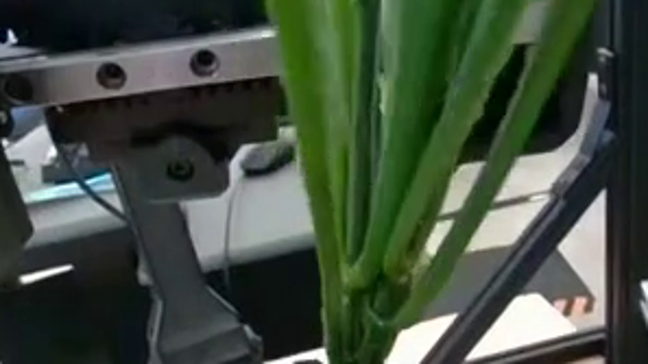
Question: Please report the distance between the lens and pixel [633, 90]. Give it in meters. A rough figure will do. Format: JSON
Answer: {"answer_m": 0.52}

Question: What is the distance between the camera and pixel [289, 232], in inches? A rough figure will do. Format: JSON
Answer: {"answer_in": 35}

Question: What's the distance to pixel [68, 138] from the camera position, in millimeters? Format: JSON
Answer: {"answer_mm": 162}

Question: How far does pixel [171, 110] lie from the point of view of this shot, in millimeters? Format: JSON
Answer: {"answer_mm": 161}

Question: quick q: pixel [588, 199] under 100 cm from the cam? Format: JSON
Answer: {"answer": true}

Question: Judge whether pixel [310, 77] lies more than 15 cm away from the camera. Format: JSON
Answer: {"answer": false}

